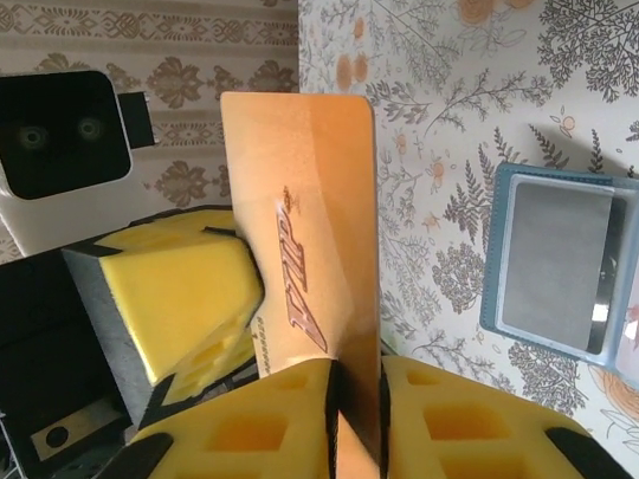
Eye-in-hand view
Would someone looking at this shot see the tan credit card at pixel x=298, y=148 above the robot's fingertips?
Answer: Yes.
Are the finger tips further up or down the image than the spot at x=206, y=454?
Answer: The finger tips are further up in the image.
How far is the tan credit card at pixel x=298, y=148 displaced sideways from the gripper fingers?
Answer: 0.011 meters to the left, approximately.
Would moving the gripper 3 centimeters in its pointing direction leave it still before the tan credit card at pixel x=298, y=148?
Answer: no
